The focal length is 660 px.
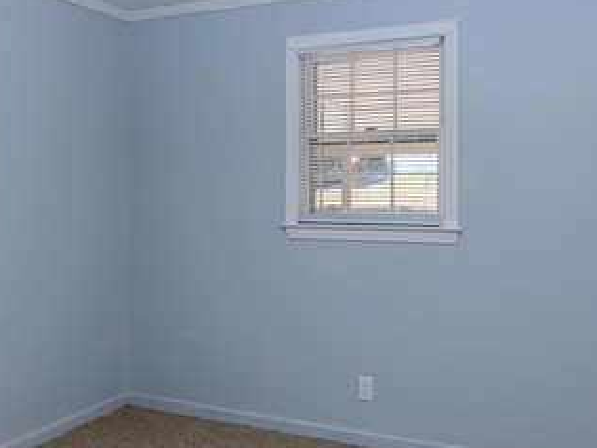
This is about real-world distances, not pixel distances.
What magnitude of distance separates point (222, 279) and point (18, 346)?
1.14m

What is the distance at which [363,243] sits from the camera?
139 inches

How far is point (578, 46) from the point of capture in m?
3.01

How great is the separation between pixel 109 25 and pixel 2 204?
1.33m

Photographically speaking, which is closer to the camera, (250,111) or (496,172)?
(496,172)

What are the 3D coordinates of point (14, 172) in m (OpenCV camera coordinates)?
(-1.46, -0.27, 3.42)

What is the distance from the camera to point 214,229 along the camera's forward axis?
3949 millimetres

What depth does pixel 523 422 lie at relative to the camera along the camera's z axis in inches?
127

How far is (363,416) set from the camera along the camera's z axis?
11.8 ft

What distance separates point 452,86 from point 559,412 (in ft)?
5.44

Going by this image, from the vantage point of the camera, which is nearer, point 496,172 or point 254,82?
point 496,172

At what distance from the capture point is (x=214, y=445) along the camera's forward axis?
3.61 metres

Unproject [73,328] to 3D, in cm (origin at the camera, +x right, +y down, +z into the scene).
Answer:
(-128, 59, 384)

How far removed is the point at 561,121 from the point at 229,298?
6.82ft

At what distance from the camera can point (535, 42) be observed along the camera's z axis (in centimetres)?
309

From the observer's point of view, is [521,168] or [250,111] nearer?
[521,168]

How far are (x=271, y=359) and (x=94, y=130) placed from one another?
1.70 metres

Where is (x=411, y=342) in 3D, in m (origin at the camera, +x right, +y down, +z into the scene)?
(0.59, 0.61, 3.45)

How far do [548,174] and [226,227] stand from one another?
6.02 feet

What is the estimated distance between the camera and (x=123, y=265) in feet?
13.7

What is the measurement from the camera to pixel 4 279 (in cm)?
340
